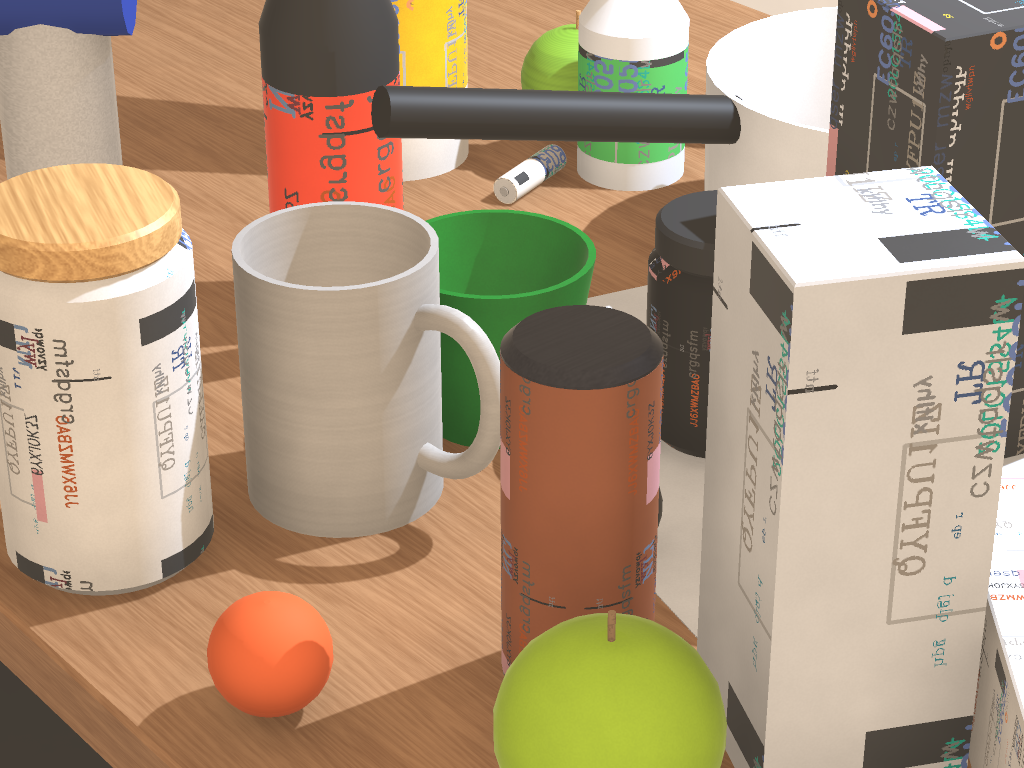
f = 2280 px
Guess how far point (791,580) is from the lens. Give it in cm. 69.1
How much farther into the scene does point (276,208) lie than the ball at pixel (270,654)? Give it in cm. 25.4
What's the camera depth reading for the jar at pixel (100,381)? Give it in cm. 79.7
What distance separates the mug at pixel (350,369) from the camera? Give it in cm. 84.5
Say the depth of the can at pixel (578,469). Give it in cm. 73.2
Estimate how far from the lens point (537,185) is. Give it in cm. 116.4
Measure the mug at pixel (350,369) to the can at pixel (578,469), straight line. Give it in cm. 14.3
Distance of point (721,617) relative to the jar at pixel (100,381)? Give it in cm. 23.1
